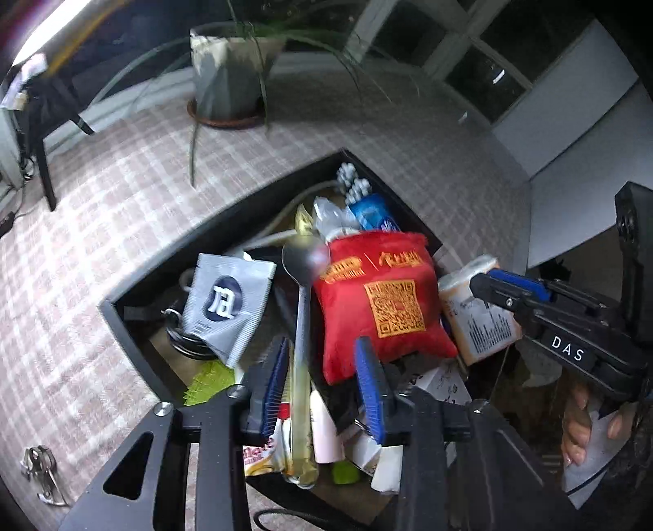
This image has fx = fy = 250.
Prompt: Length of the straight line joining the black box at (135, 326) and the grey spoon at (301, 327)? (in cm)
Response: approx. 14 centimetres

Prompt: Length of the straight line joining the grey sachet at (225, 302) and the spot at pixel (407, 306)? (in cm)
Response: approx. 13 centimetres

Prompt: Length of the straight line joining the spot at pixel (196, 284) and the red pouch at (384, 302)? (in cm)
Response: approx. 15 centimetres

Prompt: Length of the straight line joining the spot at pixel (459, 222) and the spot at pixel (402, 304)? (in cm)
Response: approx. 37 centimetres

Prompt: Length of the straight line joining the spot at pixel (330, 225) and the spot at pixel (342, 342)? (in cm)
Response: approx. 14 centimetres

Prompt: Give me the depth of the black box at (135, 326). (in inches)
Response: approx. 6 inches

